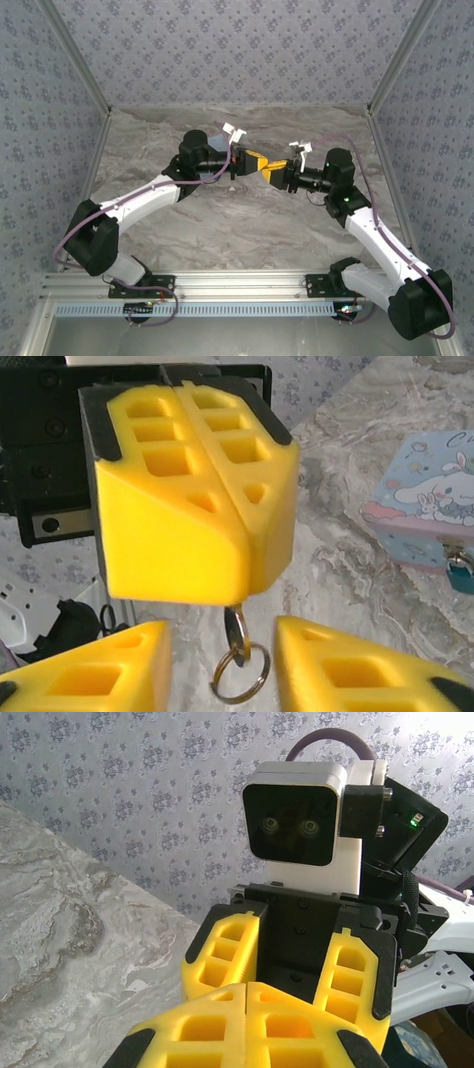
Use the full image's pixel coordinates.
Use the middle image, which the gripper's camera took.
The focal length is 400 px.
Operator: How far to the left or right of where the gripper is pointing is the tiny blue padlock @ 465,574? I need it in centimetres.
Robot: Looks like 21.6cm to the right.
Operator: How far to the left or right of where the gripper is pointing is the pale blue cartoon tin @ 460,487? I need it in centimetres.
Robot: Looks like 21.6cm to the right.
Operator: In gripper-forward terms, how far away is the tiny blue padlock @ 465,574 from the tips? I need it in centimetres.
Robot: Around 20.7cm forward.
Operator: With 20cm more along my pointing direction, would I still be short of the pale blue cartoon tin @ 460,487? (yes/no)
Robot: Yes.
